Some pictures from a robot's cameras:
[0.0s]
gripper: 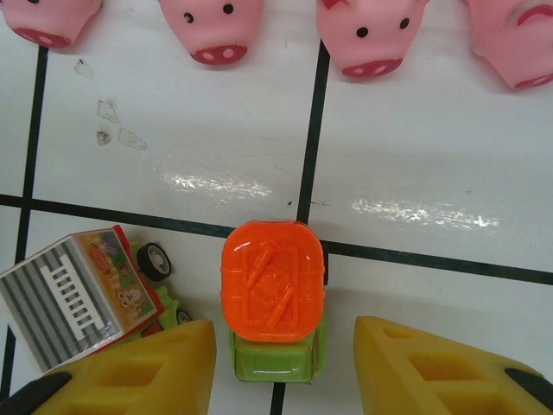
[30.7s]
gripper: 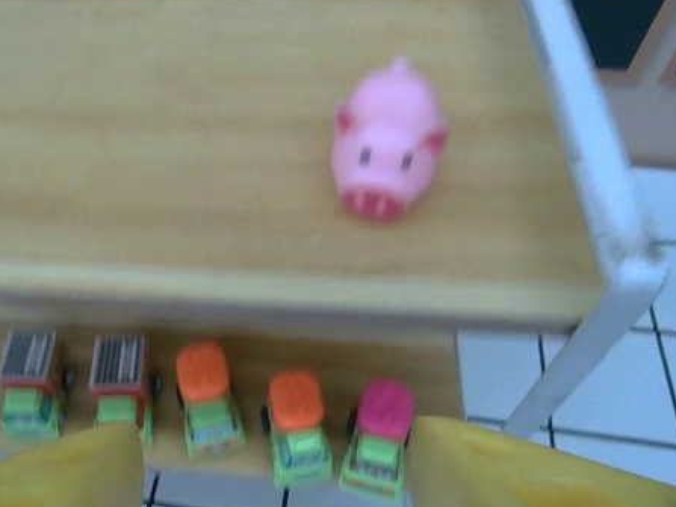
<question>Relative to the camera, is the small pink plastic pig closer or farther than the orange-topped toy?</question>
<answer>closer</answer>
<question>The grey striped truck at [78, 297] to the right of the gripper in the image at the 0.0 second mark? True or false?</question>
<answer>false</answer>
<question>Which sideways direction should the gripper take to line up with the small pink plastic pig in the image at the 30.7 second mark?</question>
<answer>right</answer>
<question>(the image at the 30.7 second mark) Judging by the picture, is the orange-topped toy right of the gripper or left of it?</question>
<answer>left</answer>
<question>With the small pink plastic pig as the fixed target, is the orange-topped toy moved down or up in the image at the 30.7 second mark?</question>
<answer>up</answer>
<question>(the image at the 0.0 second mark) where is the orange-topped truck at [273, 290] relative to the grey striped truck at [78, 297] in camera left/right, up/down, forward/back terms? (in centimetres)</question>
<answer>right: 4.8cm; up: 0.3cm; back: 0.5cm</answer>
